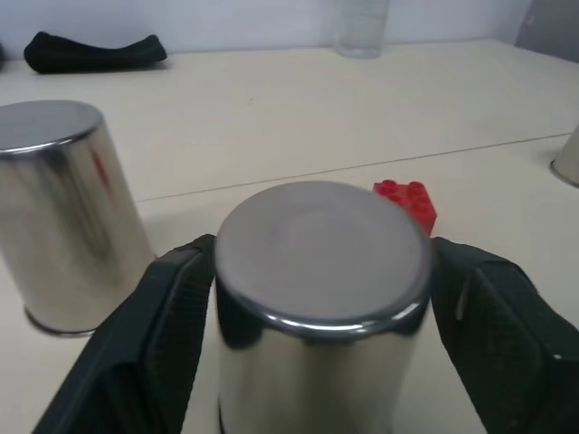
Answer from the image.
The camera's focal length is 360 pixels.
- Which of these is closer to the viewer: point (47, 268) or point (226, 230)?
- Point (226, 230) is closest.
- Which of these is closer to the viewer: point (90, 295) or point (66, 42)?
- Point (90, 295) is closest.
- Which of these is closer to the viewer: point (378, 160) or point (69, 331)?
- Point (69, 331) is closest.
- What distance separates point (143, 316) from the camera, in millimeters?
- Estimated at 62 millimetres.
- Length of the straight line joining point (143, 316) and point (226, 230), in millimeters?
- It's about 29 millimetres.
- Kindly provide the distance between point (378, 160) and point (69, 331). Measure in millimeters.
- ~235 millimetres
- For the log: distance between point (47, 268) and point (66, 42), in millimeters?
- About 438 millimetres.
